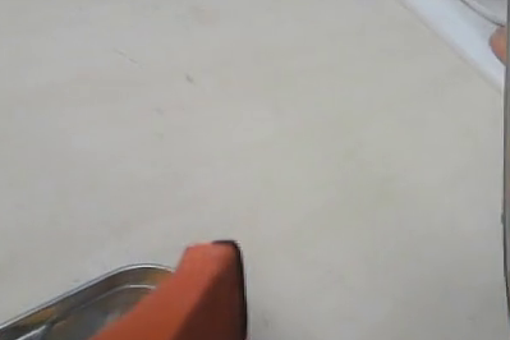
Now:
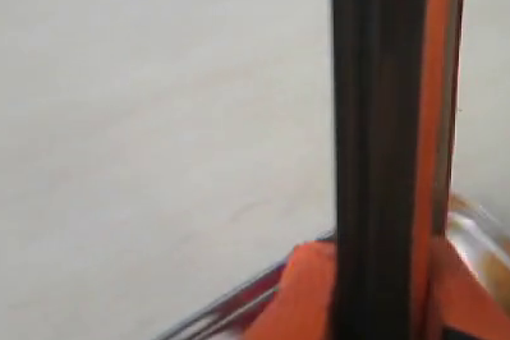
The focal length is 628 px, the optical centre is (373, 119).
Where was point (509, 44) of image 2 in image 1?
[285, 116]
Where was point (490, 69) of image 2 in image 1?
[263, 139]
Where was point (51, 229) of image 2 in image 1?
out of view
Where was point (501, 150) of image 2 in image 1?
[264, 220]
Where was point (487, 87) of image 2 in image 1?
[258, 157]
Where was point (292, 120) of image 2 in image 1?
[36, 176]
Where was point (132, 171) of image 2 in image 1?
out of view
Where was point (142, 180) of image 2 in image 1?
out of view
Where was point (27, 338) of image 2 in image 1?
out of view
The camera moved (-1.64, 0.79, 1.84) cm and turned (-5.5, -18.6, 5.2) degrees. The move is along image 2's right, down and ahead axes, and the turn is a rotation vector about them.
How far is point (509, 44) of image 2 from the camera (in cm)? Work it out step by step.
Same point in image 1: (285, 116)
Lens distortion: small
With the camera's turn undone = (285, 116) rotated by (5.5, 18.6, -5.2) degrees = (488, 53)
Shift in x = 488 - 509 = -21 px
Pixels from centre = 488 - 373 = 115 px
Depth = (focal length × move right - pixels from centre × move ahead) / shift = (628 × (-1.64) - 115 × 1.84) / (-21) = (-1029.92 - 211.6) / (-21) = -1241.52 / (-21) = 59.1 cm
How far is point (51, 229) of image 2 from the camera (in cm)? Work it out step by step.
Same point in image 1: out of view, so can't triangulate
Depth ≈ 35.9 cm
